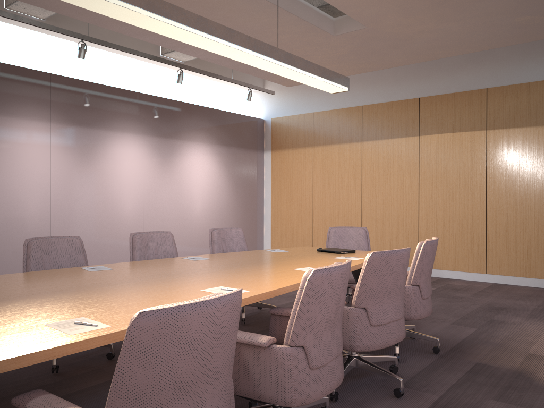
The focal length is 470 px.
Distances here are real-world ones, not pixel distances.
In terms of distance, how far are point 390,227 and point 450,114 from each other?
7.06 ft

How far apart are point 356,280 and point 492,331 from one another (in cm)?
140

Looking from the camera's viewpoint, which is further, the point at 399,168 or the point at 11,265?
the point at 399,168

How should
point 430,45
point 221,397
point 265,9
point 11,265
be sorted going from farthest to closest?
point 11,265
point 430,45
point 265,9
point 221,397

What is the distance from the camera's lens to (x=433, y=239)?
379 cm

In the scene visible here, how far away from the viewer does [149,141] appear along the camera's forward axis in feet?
25.8

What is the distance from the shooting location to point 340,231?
18.7ft

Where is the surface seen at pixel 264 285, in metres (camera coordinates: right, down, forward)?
(-0.05, 0.49, 2.85)

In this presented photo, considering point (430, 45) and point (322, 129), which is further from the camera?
point (322, 129)

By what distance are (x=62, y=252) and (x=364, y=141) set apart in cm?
607

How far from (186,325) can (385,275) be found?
1840 millimetres

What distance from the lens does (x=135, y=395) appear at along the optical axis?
4.39 feet

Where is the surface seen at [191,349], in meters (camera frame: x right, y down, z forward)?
(-0.24, 0.44, 1.43)

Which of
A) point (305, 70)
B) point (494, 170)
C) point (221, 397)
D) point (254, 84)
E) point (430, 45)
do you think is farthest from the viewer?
point (254, 84)

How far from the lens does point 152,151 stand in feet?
26.0

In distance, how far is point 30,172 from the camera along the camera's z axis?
636 centimetres

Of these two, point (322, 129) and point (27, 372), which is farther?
point (322, 129)

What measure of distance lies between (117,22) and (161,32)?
199 centimetres

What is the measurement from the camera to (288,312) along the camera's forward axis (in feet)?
8.91

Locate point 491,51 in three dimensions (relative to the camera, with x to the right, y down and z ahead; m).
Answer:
(3.42, -2.38, 7.34)

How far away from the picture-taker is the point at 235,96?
32.8 feet

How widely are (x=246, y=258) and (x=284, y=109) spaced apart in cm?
622

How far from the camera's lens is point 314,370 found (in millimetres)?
2197
